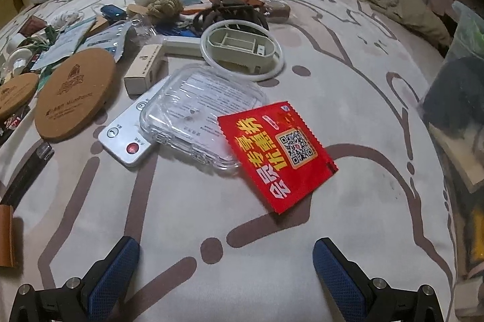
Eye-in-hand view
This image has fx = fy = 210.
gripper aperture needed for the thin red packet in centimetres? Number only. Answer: 6.4
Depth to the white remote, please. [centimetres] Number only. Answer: 12.4
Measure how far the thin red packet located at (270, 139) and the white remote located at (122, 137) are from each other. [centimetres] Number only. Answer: 9.7
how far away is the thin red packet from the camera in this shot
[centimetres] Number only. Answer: 12.1
